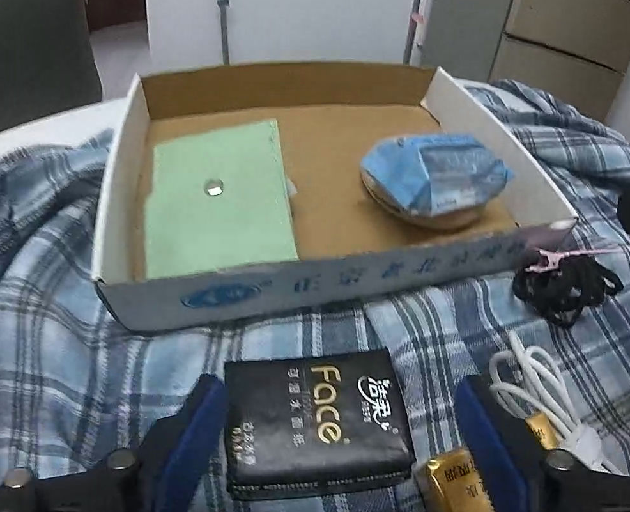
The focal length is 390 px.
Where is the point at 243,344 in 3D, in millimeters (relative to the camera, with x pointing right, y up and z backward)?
(-31, -37, -163)

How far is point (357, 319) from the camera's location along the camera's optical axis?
179 millimetres

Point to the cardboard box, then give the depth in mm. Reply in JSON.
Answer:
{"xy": [315, 279], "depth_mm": 159}

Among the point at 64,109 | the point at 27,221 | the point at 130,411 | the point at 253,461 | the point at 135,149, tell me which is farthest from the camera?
the point at 64,109

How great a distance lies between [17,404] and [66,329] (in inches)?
1.71

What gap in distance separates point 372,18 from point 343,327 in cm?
133.0

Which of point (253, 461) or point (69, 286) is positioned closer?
point (253, 461)

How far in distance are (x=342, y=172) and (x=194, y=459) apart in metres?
0.198

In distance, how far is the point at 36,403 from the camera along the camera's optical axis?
12.9 cm

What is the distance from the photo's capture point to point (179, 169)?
0.630 feet

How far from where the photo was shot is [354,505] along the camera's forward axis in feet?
0.398

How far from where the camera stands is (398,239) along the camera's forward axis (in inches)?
8.42

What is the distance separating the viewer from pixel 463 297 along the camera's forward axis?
184 millimetres

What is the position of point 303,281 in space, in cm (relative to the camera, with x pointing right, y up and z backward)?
(-0.5, -1.0, -15.8)

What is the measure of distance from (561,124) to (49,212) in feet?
1.361

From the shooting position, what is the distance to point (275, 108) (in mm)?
291

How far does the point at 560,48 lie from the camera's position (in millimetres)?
817

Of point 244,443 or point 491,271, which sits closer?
point 244,443
